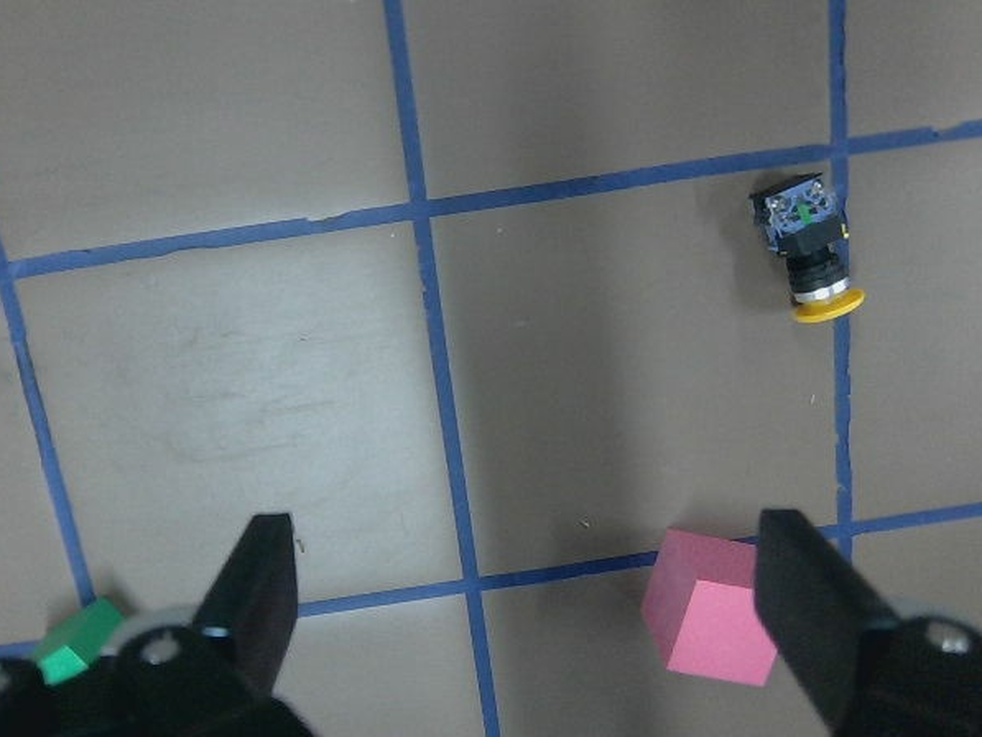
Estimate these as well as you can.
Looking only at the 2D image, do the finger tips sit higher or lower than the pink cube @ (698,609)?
higher
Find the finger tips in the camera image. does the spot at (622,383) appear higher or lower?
higher
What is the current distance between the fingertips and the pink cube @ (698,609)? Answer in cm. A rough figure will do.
32
